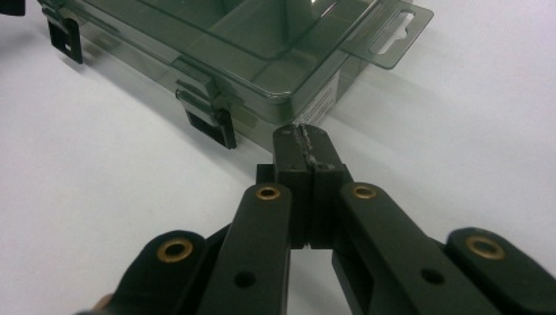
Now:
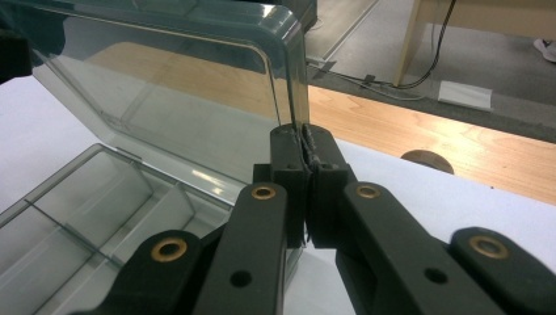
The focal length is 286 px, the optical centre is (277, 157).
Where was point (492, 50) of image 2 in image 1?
out of view
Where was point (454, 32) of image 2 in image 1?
out of view
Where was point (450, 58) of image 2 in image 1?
out of view
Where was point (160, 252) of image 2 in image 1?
on the gripper
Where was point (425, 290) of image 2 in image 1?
on the gripper
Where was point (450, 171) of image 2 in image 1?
out of view
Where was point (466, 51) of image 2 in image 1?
out of view
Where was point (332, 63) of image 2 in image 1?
out of view
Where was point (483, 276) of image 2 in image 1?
on the gripper
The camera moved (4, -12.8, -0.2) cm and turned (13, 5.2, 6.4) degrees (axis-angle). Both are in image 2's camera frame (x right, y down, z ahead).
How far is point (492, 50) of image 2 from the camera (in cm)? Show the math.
Match in image 1: out of view, so can't triangulate
Estimated depth ≈ 169.7 cm
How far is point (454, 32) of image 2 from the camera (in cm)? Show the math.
Match in image 1: out of view, so can't triangulate
Estimated depth ≈ 188.9 cm
